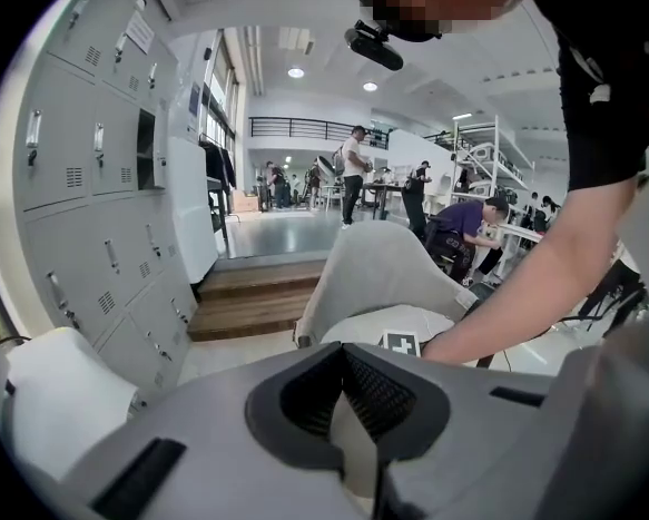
Q: Where along the depth axis is the surface at 227,154, counting from the camera?
a: 2.28 m
b: 1.62 m
A: a
Q: For this image, is the camera closer to the surface at 334,208 or not, when compared with the surface at 278,287?
a: No
b: Yes
A: a
Q: Distance of the surface at 473,255 from the lens?
a: 2.42 m
b: 1.20 m
c: 0.59 m
A: b
Q: Depth to the surface at 302,272, please.
a: 0.67 m
b: 1.46 m
c: 0.31 m
A: b
Q: Give me the depth of the surface at 318,326.
a: 0.18 m
b: 0.35 m
c: 0.69 m
d: 1.33 m
A: b
Q: Has the surface at 306,288 got more than 2.8 m of space between it and the camera?
a: No
b: Yes
A: a
